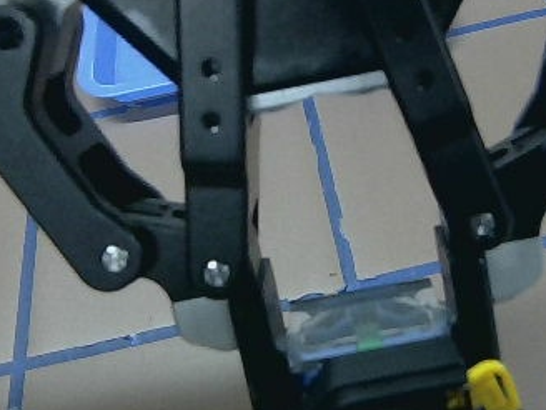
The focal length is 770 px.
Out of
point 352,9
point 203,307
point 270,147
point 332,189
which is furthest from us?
point 270,147

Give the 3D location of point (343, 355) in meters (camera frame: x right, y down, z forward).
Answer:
(0.014, 0.029, 0.149)

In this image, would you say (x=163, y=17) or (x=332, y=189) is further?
(x=332, y=189)

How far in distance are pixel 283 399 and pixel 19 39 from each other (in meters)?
0.084

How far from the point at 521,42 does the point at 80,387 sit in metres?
0.452

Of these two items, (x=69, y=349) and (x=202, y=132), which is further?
(x=69, y=349)

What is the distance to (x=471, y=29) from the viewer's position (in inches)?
26.75

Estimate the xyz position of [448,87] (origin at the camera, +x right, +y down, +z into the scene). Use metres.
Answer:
(0.030, -0.020, 0.130)

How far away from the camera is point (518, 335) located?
0.489m

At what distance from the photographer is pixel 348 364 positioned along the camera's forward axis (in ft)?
0.480

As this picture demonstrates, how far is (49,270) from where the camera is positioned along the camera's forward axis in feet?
1.986

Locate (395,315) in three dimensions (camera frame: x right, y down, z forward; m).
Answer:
(0.025, 0.023, 0.158)

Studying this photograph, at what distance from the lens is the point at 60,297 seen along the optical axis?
23.15 inches

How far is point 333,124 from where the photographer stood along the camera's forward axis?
64.2cm

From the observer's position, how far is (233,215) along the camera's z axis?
0.143m

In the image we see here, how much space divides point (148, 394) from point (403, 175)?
0.244 meters

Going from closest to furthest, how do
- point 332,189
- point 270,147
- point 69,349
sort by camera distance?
1. point 69,349
2. point 332,189
3. point 270,147

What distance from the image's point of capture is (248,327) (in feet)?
0.500

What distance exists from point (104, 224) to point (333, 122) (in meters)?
0.508

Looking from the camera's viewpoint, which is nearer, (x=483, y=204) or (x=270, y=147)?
(x=483, y=204)

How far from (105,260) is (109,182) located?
15 mm

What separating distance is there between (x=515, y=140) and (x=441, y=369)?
0.046m

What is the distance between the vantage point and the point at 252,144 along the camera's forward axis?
0.144m
